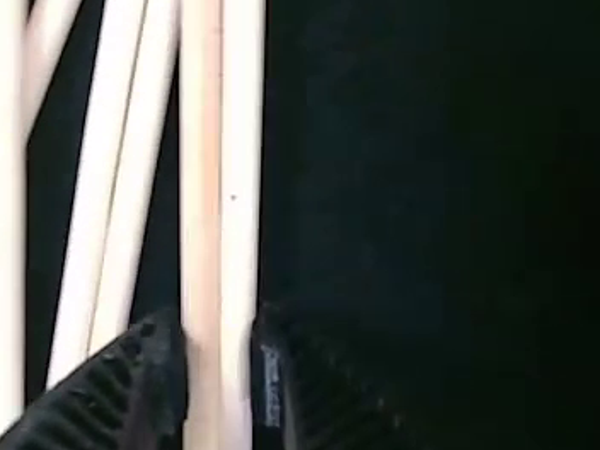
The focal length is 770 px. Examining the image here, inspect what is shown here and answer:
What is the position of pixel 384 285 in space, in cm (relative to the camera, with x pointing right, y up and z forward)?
(1.5, -1.1, 13.7)

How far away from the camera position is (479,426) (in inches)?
5.76

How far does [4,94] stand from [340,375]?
2.68 inches

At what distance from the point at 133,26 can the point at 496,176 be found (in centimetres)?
6.6

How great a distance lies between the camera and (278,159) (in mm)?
130

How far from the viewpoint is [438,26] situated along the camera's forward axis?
129 millimetres

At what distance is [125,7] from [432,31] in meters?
0.050

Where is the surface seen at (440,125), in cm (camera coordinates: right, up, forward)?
(2.4, 1.7, 13.2)

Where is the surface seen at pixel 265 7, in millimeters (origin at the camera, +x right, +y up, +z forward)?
(-6, 35, 125)

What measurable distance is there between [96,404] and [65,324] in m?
0.031

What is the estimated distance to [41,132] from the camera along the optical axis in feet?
0.412

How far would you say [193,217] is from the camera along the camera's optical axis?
130 mm

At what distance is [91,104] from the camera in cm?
12.5

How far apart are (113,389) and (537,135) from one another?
82 mm

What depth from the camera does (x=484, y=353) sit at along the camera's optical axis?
0.143 metres

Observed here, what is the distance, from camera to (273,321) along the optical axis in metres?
0.130

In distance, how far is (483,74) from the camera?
13.2cm

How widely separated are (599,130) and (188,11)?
7.3 cm
